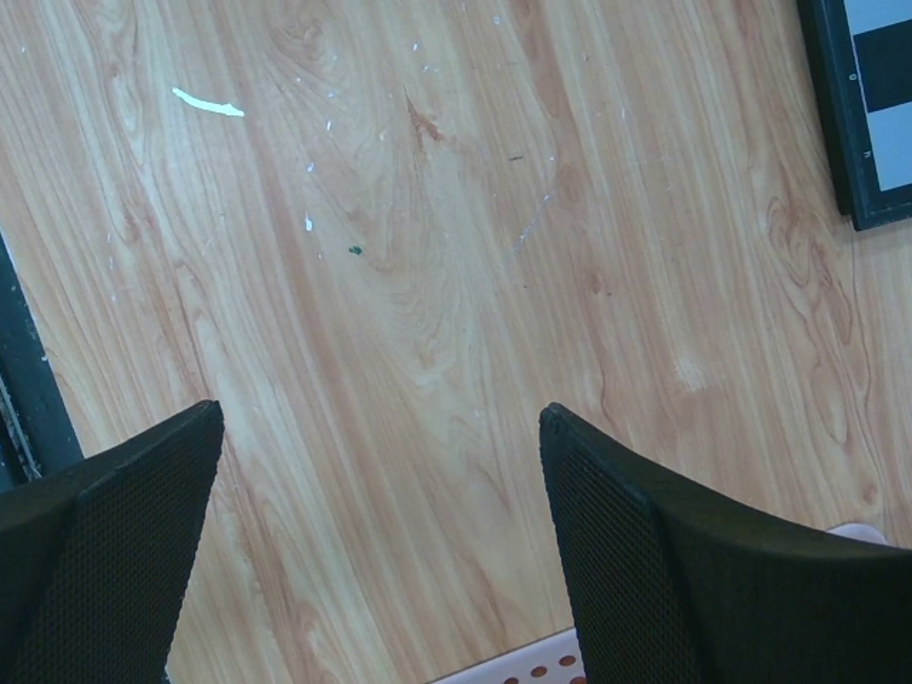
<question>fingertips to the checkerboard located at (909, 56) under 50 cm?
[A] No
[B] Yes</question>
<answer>[B] Yes</answer>
